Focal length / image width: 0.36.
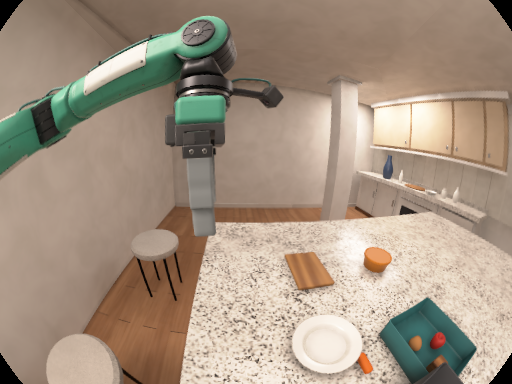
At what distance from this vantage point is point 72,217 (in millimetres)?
920

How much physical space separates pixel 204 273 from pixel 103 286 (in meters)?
1.659

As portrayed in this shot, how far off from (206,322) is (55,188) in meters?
1.429

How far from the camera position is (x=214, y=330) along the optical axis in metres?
0.320

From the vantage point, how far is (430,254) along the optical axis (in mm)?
540

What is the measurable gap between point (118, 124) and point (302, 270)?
2.196 meters

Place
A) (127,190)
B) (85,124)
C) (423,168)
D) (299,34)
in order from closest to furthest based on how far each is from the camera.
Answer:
(85,124), (299,34), (127,190), (423,168)

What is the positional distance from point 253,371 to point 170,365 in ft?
3.845

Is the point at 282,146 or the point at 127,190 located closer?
the point at 127,190

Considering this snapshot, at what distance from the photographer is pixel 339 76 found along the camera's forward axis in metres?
2.348

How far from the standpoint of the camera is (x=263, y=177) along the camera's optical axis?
3.879 metres

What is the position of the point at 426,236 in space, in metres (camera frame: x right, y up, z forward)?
(0.987, -0.258, 0.703)

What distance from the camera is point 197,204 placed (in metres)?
0.152

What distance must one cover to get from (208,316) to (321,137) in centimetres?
405.8

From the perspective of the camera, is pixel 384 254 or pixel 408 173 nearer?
pixel 384 254

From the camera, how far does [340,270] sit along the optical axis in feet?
1.769

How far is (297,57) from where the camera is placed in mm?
2000

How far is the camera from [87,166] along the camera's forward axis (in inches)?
43.74

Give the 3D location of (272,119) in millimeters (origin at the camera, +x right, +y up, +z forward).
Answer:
(342, 1503, 3564)

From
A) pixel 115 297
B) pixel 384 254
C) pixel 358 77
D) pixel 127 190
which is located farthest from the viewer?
pixel 358 77

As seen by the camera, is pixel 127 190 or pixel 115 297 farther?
pixel 127 190

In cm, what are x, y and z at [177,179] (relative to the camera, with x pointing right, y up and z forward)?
(-169.4, 27.0, 367.7)

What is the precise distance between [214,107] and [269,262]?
55.4 centimetres
